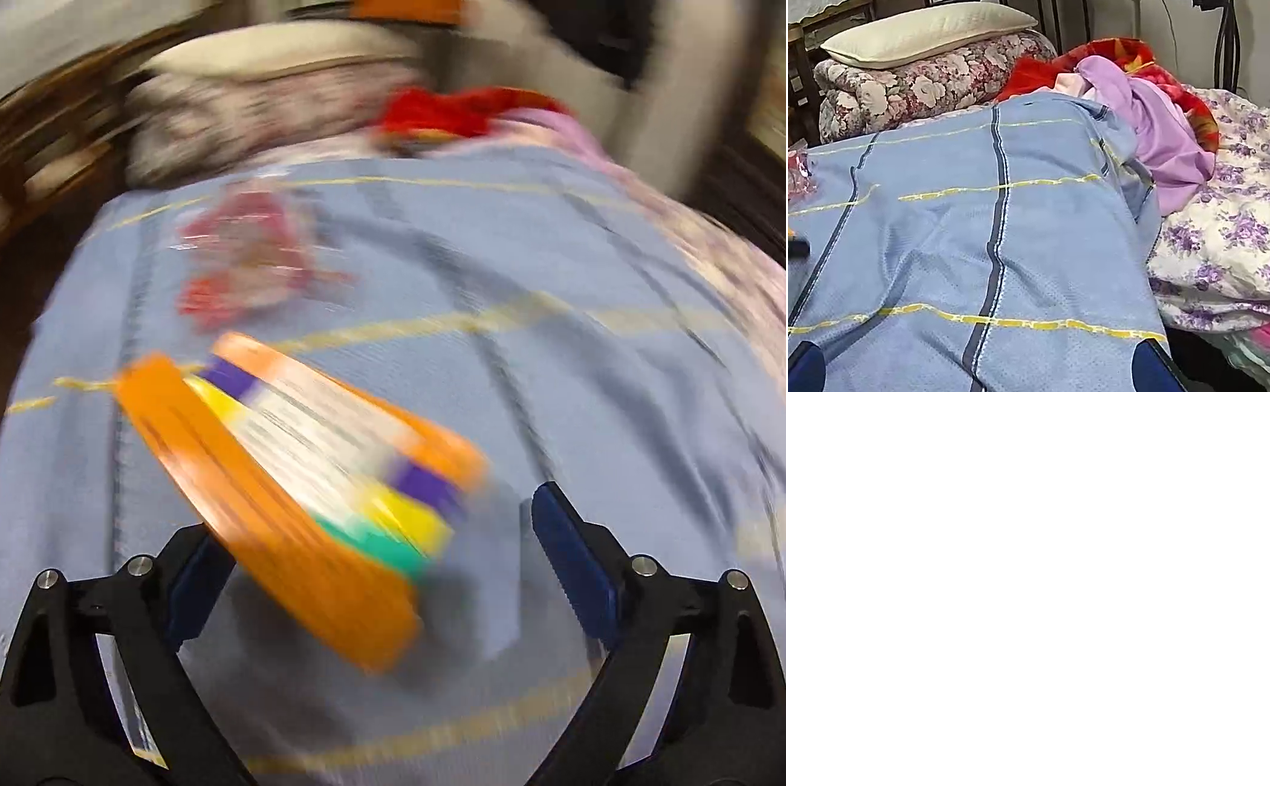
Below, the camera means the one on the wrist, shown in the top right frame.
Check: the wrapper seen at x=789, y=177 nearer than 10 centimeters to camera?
No

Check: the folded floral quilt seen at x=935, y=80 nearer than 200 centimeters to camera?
Yes

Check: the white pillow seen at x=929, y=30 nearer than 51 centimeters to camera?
No

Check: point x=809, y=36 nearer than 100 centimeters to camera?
No

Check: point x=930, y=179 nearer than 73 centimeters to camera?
Yes

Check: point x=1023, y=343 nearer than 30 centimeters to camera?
Yes

